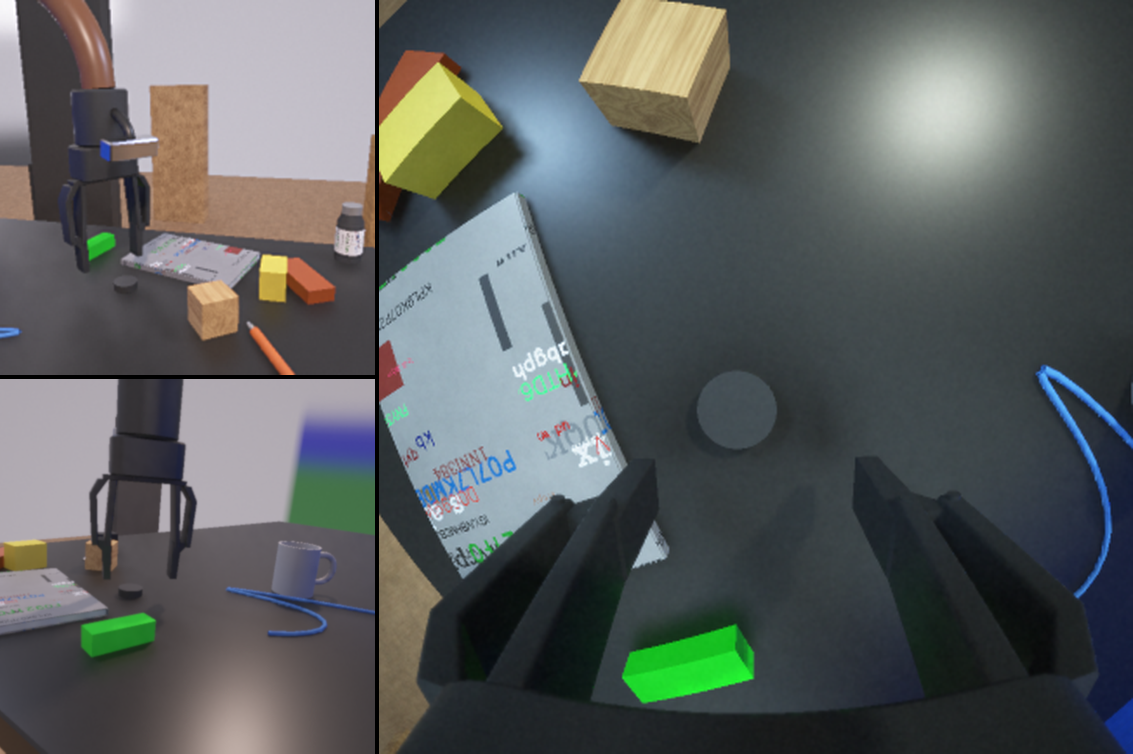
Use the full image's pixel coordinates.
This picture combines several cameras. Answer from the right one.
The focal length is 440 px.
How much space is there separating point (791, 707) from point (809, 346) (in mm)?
222

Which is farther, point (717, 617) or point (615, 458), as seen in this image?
point (717, 617)

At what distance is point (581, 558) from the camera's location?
0.288 feet

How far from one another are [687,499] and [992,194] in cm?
21.2

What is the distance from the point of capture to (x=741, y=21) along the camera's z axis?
6.81 inches

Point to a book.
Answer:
(487, 386)

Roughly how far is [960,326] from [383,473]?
0.337 meters

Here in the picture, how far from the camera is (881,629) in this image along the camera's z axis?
0.703 feet

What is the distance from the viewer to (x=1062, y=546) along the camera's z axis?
211 millimetres

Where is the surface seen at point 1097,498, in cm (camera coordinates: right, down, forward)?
(21.0, 7.3, 20.8)

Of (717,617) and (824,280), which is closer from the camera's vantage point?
(824,280)

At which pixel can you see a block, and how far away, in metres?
[690,666], 0.192 metres

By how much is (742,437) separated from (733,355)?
36 mm

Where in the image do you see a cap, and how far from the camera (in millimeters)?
(737, 409), 186 millimeters

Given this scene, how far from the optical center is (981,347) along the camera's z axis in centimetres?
19.5

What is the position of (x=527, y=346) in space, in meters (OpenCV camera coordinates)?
(-0.104, -0.014, 0.183)

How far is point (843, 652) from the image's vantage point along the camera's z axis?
8.50 inches

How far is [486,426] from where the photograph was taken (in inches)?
7.37

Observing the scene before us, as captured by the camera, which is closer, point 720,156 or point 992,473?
point 720,156

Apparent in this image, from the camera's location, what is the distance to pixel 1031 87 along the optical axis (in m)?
0.177
